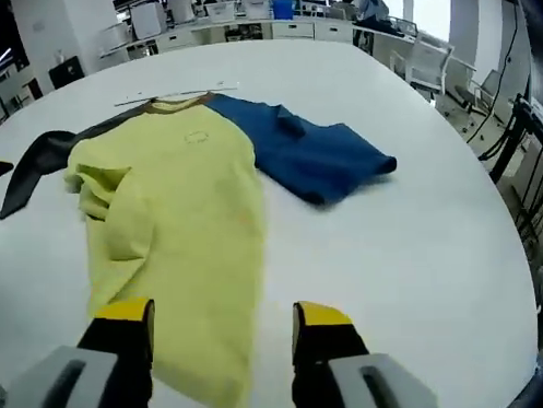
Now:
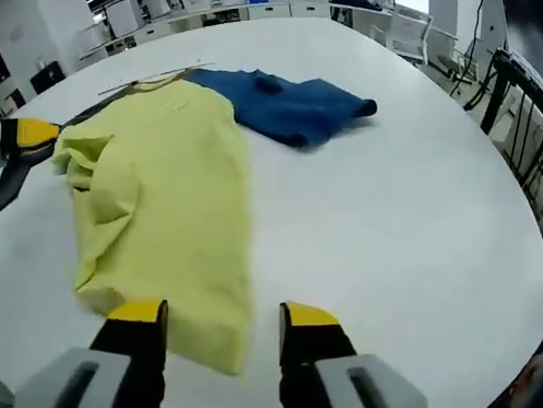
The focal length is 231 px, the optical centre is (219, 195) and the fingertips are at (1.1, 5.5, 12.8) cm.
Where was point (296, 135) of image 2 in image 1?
[315, 192]
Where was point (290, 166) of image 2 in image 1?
[306, 223]
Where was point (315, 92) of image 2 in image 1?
[337, 141]
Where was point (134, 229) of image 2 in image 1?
[148, 272]
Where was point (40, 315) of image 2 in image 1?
[49, 337]
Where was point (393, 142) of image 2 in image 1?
[410, 202]
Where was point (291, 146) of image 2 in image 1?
[308, 202]
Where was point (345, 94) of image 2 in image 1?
[368, 147]
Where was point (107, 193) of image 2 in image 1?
[122, 234]
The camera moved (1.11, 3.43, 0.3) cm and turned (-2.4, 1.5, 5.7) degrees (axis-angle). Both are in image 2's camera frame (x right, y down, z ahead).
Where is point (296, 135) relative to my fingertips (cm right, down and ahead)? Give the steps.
In image 1: (315, 192)
Lens distortion: too large to triangulate
Estimated depth ≈ 19.5 cm
Right of the camera ≈ 7.0 cm
Down from the camera ≈ -5.5 cm
Offset = (right, down, depth) − fingertips = (7.0, -5.5, 19.5) − (1.1, 5.5, 12.8) = (5.9, -11.0, 6.7) cm
If I closed now, would that point be between the fingertips? no
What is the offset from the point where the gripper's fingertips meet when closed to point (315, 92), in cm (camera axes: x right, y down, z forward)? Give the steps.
In image 1: (337, 141)
Lens distortion: too large to triangulate
Estimated depth ≈ 23.5 cm
Right of the camera ≈ 11.3 cm
Down from the camera ≈ -12.1 cm
Offset = (right, down, depth) − fingertips = (11.3, -12.1, 23.5) − (1.1, 5.5, 12.8) = (10.2, -17.6, 10.7) cm
If I closed now, would that point be between the fingertips? no
